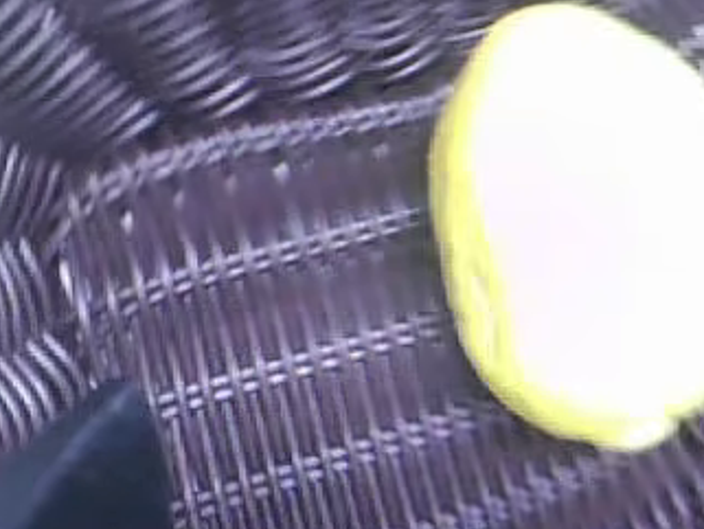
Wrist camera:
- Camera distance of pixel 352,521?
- 0.23 metres
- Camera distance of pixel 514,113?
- 0.21 metres
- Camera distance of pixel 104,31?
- 0.19 metres
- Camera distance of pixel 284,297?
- 0.23 metres
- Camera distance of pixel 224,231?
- 0.23 metres
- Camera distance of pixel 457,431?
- 0.23 metres
